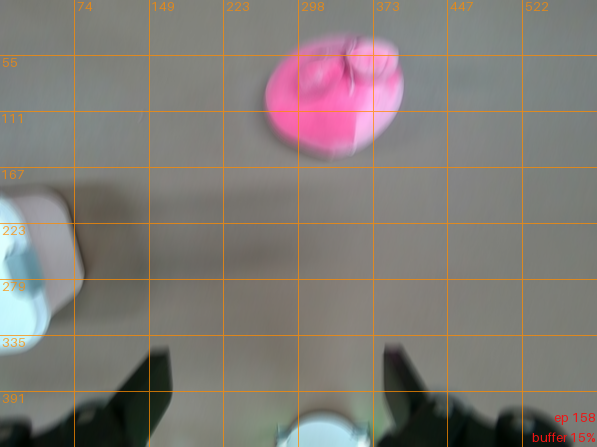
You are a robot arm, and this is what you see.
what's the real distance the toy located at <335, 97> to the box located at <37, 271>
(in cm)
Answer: Approx. 46.6 centimeters.
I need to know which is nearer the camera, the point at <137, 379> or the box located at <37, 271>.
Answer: The point at <137, 379>.
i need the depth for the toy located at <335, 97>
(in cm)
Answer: Approx. 42.3 centimeters.
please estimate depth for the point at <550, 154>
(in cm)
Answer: Approx. 56.7 centimeters.
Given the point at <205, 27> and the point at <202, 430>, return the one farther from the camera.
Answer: The point at <202, 430>.
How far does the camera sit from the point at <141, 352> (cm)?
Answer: Approx. 69.4 centimeters.
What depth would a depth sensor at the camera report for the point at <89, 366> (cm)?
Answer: Approx. 70.9 centimeters.
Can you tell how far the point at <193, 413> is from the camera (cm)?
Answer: Approx. 72.9 centimeters.
